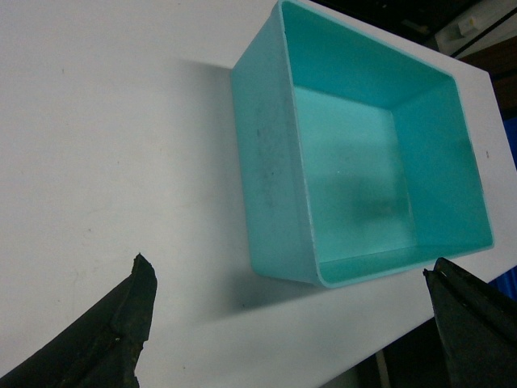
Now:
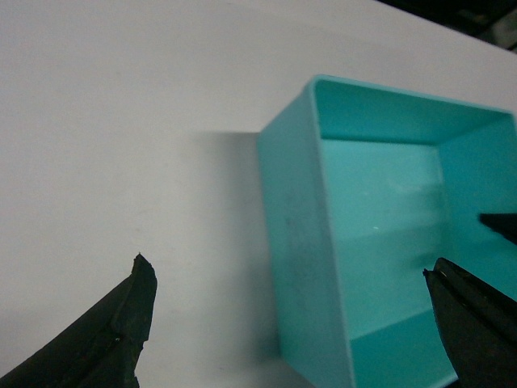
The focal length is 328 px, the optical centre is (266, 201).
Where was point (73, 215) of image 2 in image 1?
[17, 216]
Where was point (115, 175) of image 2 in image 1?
[63, 174]
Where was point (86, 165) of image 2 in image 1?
[31, 164]
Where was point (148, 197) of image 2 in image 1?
[100, 196]
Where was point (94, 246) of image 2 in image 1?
[41, 249]
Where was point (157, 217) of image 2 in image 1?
[111, 216]
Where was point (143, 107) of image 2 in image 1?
[92, 105]
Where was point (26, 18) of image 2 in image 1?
out of view
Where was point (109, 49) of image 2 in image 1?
[53, 45]
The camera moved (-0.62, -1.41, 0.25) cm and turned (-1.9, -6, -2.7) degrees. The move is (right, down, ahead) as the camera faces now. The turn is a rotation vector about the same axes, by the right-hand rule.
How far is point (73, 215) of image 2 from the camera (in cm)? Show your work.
Match in image 1: (17, 216)
Lens distortion: small
With the camera's turn undone = (17, 216) rotated by (1.9, 6, 2.7) degrees = (67, 194)
Parallax in y = 194 - 215 = -21 px
Pixels from centre = 194 - 201 = -7 px
Depth = (focal length × move down - pixels from centre × move ahead) / parallax = (328 × (-1.41) - (-7) × 0.25) / (-21) = (-462.48 - (-1.75)) / (-21) = -460.73 / (-21) = 21.9 cm
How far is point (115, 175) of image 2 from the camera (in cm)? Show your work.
Match in image 1: (63, 174)
Lens distortion: small
With the camera's turn undone = (63, 174) rotated by (1.9, 6, 2.7) degrees = (109, 157)
Parallax in y = 157 - 175 = -18 px
Pixels from centre = 157 - 201 = -44 px
Depth = (focal length × move down - pixels from centre × move ahead) / parallax = (328 × (-1.41) - (-44) × 0.25) / (-18) = (-462.48 - (-11)) / (-18) = -451.48 / (-18) = 25.1 cm
